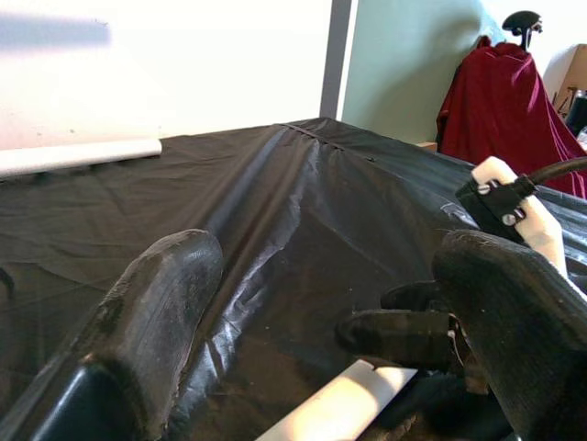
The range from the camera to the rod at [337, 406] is 194 millimeters.
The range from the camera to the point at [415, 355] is 192 millimeters.
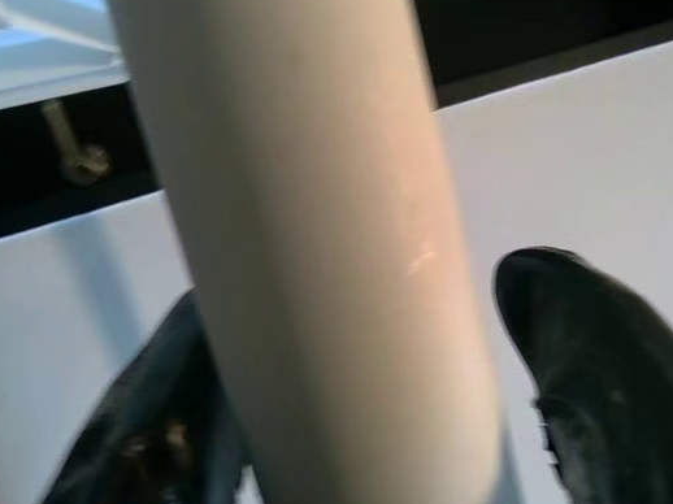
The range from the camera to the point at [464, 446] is 66 millimeters.
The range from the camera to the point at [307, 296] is 58 millimeters.
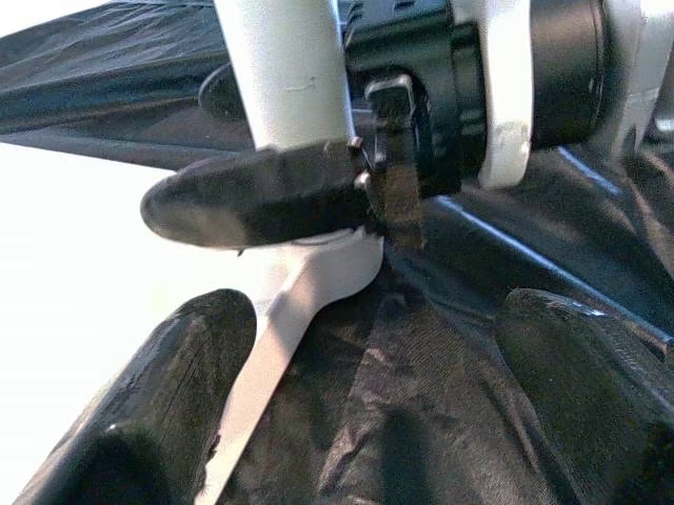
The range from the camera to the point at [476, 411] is 149 millimeters.
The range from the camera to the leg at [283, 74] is 124 millimeters.
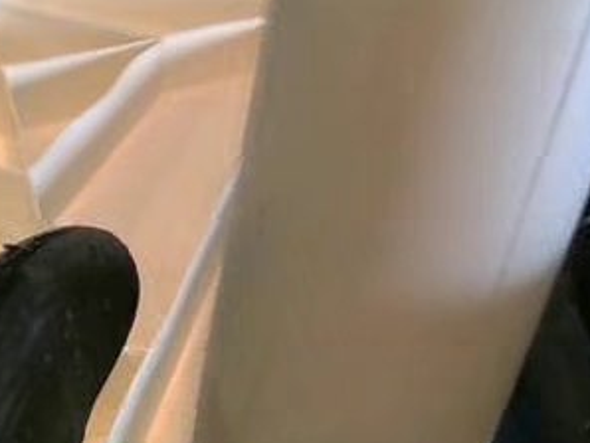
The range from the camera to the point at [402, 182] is 71 millimeters.
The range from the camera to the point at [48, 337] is 77 millimeters.
